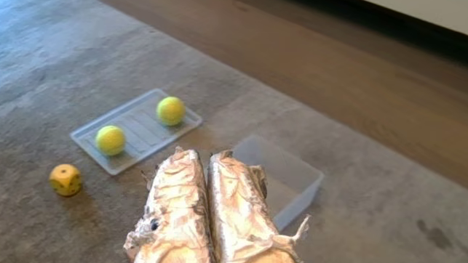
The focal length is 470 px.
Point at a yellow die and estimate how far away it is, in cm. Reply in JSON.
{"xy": [63, 177], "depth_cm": 96.6}
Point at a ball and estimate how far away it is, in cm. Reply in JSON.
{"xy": [112, 139], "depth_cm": 102.7}
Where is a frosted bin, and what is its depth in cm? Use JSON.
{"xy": [293, 179], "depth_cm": 95.6}
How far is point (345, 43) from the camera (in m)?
1.332
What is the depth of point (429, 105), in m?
1.124
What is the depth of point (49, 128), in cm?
115.6
